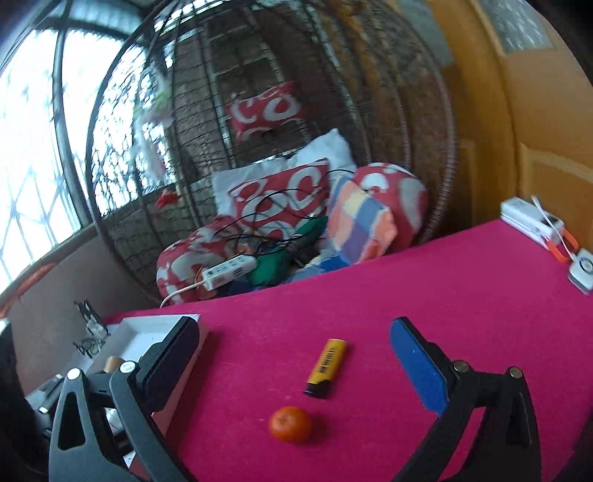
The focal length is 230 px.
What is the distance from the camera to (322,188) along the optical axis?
77.8 cm

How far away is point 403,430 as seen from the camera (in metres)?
0.15

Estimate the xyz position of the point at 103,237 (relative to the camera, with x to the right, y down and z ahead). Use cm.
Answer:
(-53.1, -3.7, 47.4)

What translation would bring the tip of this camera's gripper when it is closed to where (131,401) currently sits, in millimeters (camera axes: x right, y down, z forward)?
(-52, 11, -83)

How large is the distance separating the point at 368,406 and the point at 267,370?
0.14 metres

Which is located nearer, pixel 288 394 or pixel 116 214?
pixel 288 394

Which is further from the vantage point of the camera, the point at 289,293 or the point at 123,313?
the point at 123,313

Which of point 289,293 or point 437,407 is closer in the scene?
point 437,407

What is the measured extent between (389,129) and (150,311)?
860 millimetres

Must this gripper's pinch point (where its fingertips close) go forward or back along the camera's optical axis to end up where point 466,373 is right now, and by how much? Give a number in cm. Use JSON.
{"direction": "back", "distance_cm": 7.3}

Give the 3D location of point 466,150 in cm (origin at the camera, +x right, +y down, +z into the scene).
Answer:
(45.4, -26.3, 43.1)

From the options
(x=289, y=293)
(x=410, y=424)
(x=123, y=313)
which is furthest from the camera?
(x=123, y=313)

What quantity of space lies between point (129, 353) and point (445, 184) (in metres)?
0.73

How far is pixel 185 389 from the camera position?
0.27 meters

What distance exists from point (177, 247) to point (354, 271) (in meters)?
0.46

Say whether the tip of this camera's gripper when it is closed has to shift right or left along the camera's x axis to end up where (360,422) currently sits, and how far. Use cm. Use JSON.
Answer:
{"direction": "right", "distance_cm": 6.4}

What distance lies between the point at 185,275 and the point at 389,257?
1.495ft

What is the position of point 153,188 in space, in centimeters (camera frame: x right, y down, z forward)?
(-51.0, -22.4, 69.5)

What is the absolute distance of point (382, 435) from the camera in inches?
5.94

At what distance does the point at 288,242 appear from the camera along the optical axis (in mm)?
615

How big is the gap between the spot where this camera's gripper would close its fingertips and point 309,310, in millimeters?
229

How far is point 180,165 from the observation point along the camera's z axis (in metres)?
0.80

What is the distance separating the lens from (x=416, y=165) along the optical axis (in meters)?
0.51

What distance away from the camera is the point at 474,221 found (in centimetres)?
49.7

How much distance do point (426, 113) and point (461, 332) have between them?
0.49 meters

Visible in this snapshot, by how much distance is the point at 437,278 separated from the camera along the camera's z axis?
0.30m

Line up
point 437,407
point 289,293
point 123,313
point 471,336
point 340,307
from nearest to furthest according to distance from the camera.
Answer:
point 437,407, point 471,336, point 340,307, point 289,293, point 123,313
